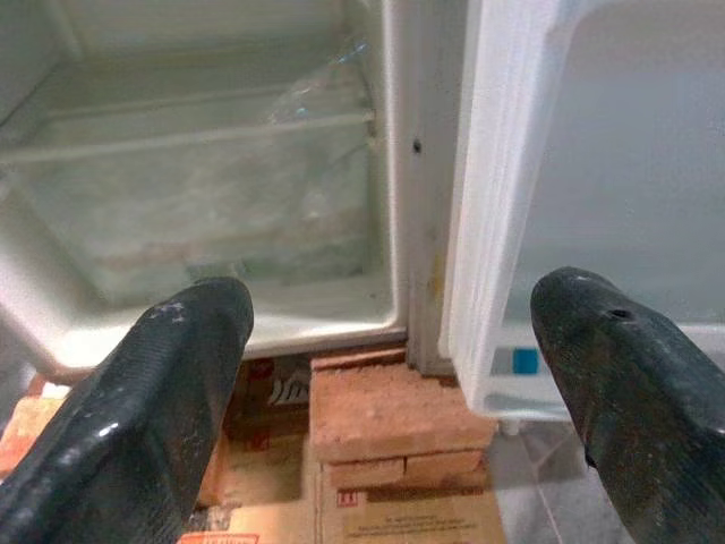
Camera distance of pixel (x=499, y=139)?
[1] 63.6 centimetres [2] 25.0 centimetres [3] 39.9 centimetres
2
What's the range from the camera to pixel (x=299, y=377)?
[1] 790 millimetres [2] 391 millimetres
1
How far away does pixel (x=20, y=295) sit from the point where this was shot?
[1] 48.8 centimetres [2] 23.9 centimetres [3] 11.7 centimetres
1
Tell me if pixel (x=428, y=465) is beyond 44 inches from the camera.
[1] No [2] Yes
1
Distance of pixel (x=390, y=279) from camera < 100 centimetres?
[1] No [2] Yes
2
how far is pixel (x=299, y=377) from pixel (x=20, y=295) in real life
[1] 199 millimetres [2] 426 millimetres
2
